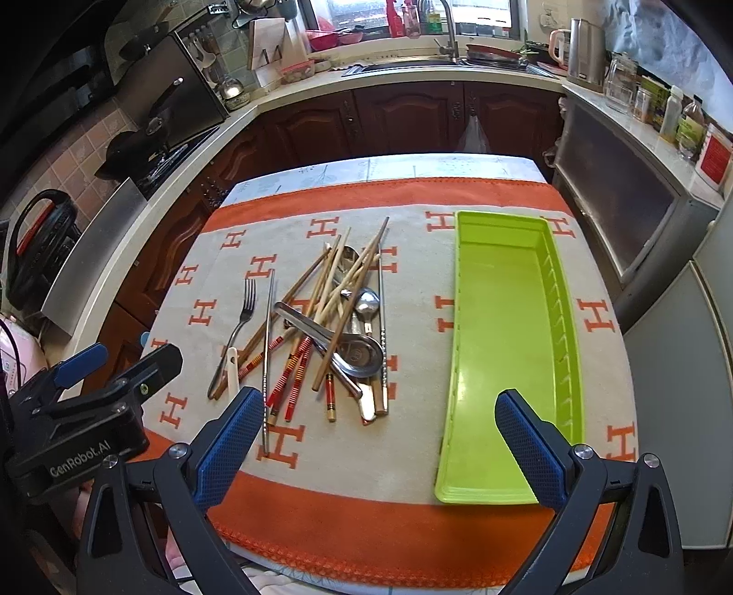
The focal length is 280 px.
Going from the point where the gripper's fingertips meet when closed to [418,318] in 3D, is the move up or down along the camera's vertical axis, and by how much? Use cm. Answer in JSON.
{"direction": "up", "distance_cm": 3.3}

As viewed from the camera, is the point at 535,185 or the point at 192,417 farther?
the point at 535,185

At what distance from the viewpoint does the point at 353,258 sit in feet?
1.09

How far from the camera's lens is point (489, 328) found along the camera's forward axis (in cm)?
27.6

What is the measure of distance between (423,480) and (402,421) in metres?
0.06

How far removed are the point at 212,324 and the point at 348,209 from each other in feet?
0.87

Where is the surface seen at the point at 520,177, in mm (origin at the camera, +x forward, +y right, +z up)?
(415, 254, 246)

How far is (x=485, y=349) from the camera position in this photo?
26.5 cm

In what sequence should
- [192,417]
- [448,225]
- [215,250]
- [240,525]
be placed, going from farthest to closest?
[215,250] > [448,225] > [192,417] > [240,525]

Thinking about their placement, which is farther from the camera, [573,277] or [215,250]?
[215,250]

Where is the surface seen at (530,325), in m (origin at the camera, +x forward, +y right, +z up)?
(0.269, 0.161, -0.011)

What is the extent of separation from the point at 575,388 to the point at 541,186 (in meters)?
0.36

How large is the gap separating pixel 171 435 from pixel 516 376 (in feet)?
1.34

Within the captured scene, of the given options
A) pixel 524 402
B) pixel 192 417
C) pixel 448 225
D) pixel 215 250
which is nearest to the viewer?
pixel 524 402

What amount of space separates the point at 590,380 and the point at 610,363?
3.8 cm

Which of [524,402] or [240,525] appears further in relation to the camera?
[240,525]

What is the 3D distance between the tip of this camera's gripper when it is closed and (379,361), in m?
0.13

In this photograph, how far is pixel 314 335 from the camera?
11.09 inches

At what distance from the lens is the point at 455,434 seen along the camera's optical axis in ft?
0.75

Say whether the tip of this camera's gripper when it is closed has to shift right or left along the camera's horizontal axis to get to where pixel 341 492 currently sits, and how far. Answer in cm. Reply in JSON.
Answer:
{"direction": "left", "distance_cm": 3.4}

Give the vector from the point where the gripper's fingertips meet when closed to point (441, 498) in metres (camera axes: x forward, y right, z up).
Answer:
(0.039, 0.044, -0.096)

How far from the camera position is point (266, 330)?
0.31m

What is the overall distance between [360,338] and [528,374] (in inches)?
6.72

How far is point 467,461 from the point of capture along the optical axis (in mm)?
213

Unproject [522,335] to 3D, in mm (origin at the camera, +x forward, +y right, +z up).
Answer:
(265, 148, -21)

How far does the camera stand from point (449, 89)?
2.214 feet

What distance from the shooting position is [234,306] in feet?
1.16
